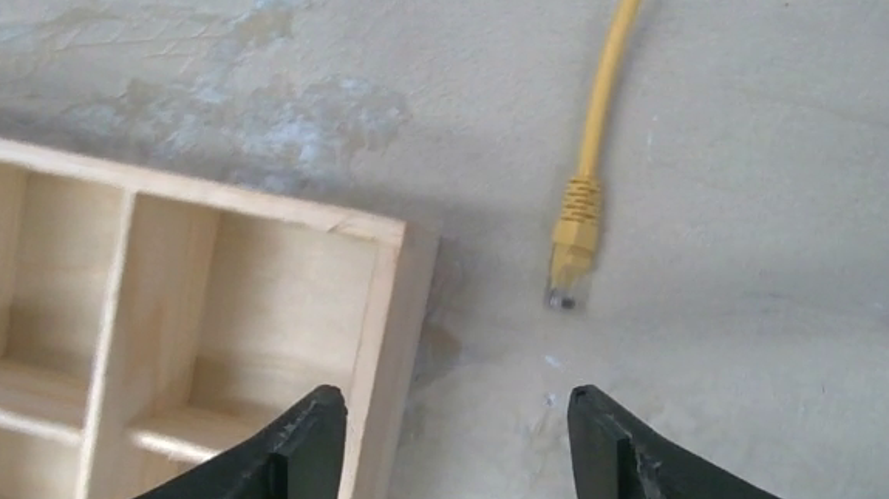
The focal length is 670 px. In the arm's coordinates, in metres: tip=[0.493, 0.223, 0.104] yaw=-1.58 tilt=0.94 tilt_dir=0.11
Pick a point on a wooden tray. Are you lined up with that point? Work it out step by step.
Wooden tray: pixel (74, 314)
Spot straight below the gripper: (494, 381)
Offset right in the picture ≈ -0.153 m
Offset up in the picture ≈ 0.025 m
Picture right, in the arm's axes = (cos(yaw), sin(yaw)) = (cos(-1.58), sin(-1.58)) = (-0.009, -1.000)
Picture up, in the arm's axes = (-sin(yaw), cos(yaw)) = (1.000, -0.009)
Move = offset right × picture right + offset up × picture up = -0.153 × (-0.009, -1.000) + 0.025 × (1.000, -0.009) = (0.026, 0.153) m
New position = tip + move = (0.493, 0.223) + (0.026, 0.153) = (0.519, 0.376) m
Distance to move = √(0.026² + 0.153²) = 0.155 m
Lined up (within 0.02 m)? 0.155 ≥ 0.02, so no
